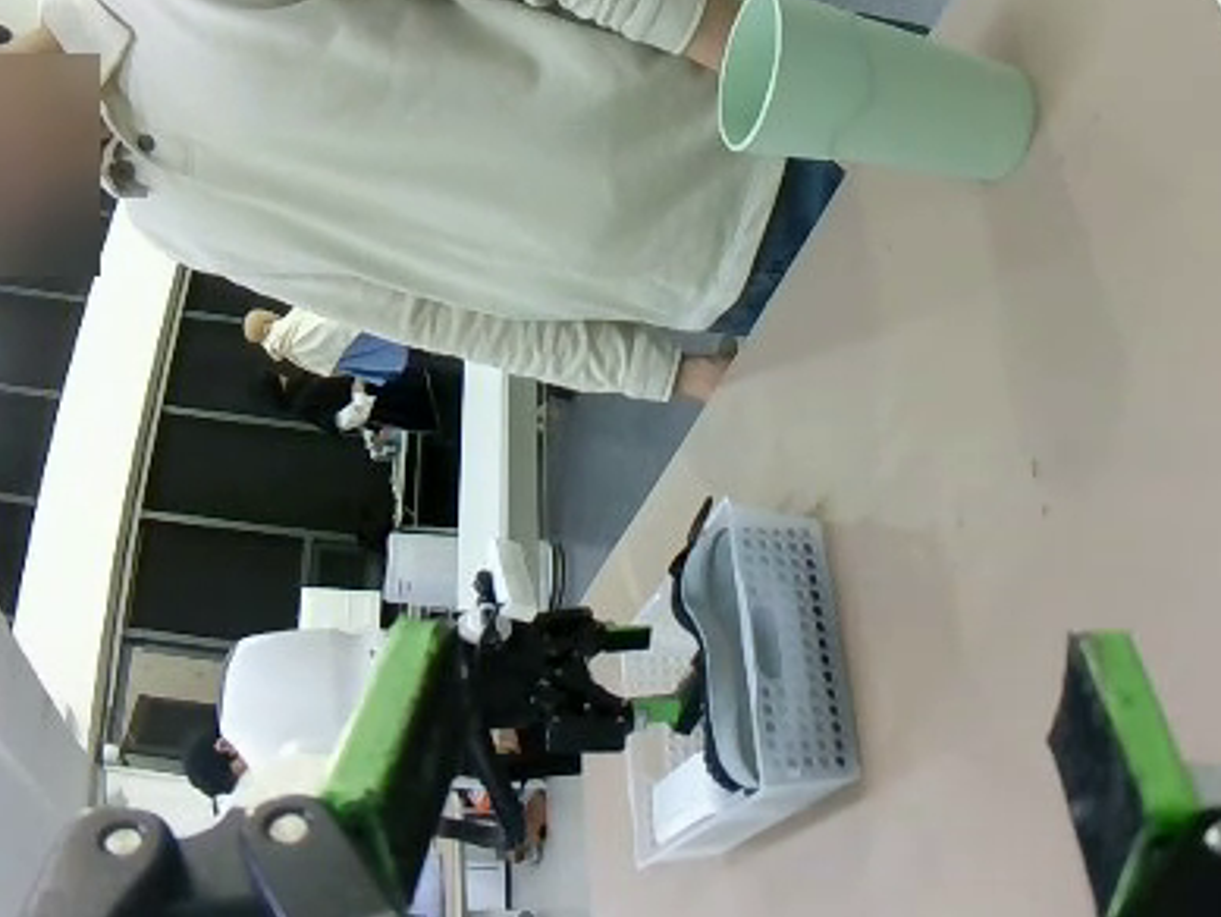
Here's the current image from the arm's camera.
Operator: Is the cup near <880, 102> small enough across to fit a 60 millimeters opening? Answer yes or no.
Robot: no
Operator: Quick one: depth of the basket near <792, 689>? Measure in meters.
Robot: 0.700 meters
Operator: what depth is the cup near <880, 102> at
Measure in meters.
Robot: 0.562 meters
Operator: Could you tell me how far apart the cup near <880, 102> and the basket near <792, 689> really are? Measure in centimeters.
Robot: 37.7 centimeters
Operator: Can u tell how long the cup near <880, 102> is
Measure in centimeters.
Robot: 17.2 centimeters
